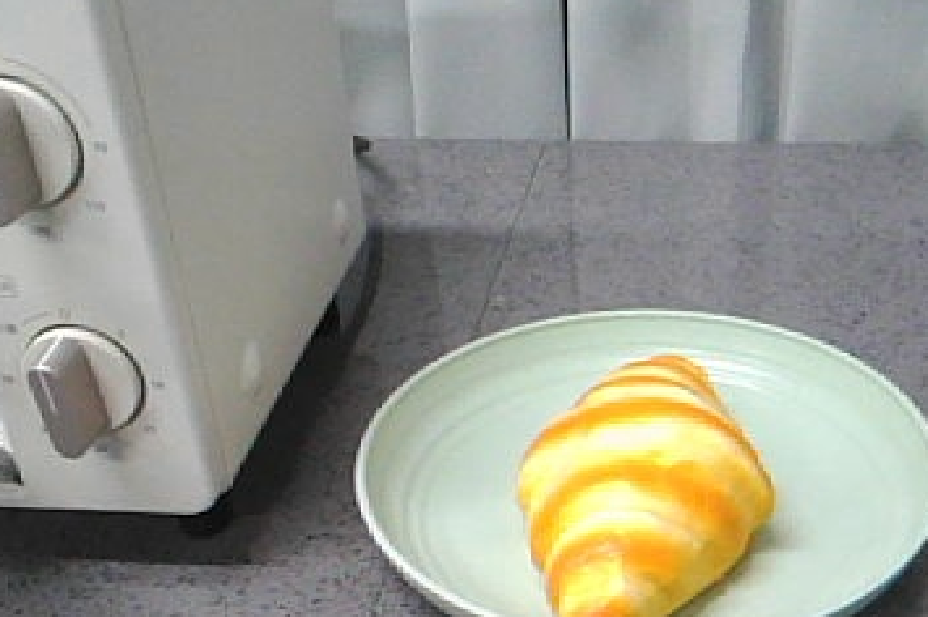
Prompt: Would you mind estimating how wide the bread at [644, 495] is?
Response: 7.7 cm

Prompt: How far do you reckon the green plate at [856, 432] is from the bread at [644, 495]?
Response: approx 11.3 cm

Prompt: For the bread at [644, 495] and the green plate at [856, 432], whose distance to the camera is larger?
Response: It would be the green plate.

